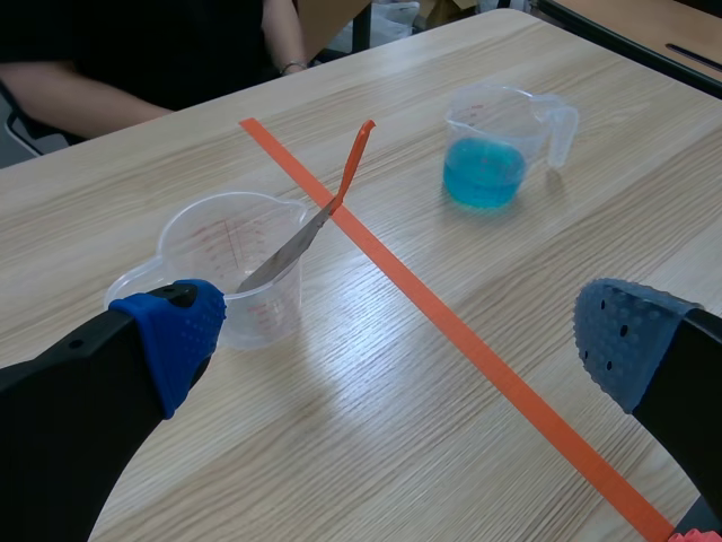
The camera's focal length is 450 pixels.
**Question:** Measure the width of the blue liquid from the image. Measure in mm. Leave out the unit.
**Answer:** 74

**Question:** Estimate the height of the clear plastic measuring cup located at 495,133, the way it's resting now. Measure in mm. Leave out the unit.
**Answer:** 82

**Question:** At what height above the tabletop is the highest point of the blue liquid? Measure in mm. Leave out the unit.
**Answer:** 67

